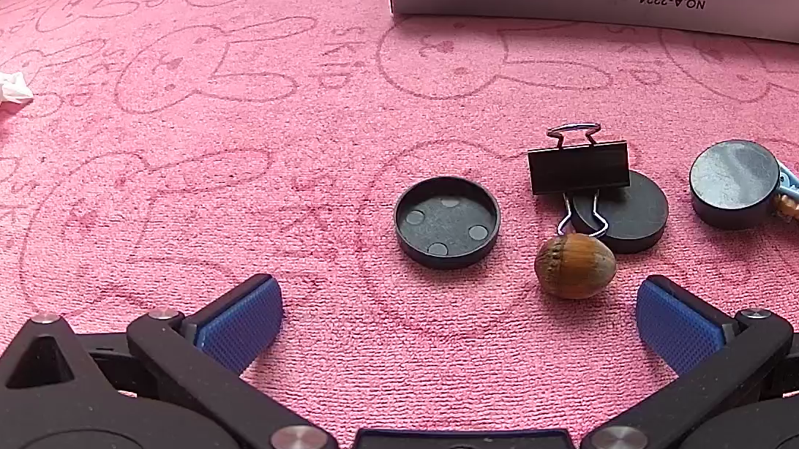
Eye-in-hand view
### If I flick the black binder clip sideways toward whichever left-or-right border of the image is farthest, does it go right or left?
left

### Suppose something hits the hazelnut on the side next to the upturned black cap at (445, 221). Does the hazelnut move left or right in the image?
right

### Splitting the image with a vertical line between the black binder clip and the upturned black cap at (445, 221), is the upturned black cap at (445, 221) in the right or left part?
left

### If objects in the photo were listed from top to bottom, which of the black binder clip or the hazelnut would come earlier?
the black binder clip

### Because of the hazelnut, which side of the frame is the risky lane, right or left?
right

